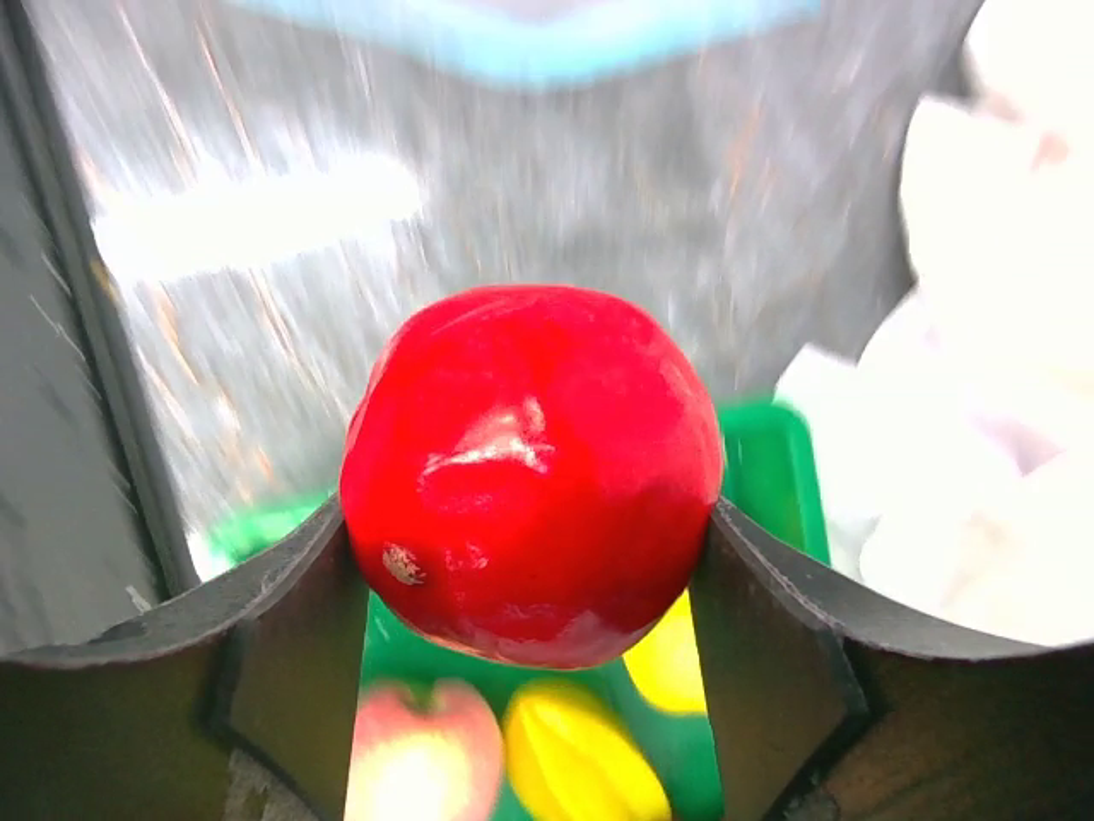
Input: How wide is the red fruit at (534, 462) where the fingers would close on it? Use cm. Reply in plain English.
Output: The breadth of the red fruit at (534, 462) is about 6.6 cm.
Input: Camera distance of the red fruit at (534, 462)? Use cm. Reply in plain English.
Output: The red fruit at (534, 462) sits 10.1 cm from the camera.
